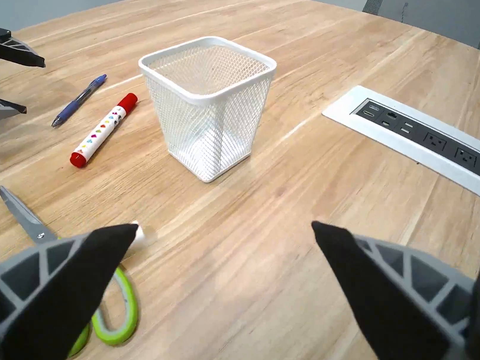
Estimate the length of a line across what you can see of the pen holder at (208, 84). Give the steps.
Actual span: about 13.2 cm
Edge pixels: (198, 38), (240, 160)
Apparent span = sqrt((240 - 198)^2 + (160 - 38)^2) = 129 px
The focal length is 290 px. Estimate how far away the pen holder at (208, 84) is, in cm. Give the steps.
Depth = focal length * actual span / apparent span = 290 * 13.2 / 129 = 29.7 cm
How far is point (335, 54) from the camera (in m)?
0.547
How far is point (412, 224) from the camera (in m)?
0.254
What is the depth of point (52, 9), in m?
1.712
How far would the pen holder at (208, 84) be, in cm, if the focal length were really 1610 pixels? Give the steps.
Depth = focal length * actual span / apparent span = 1610 * 13.2 / 129 = 164.7 cm
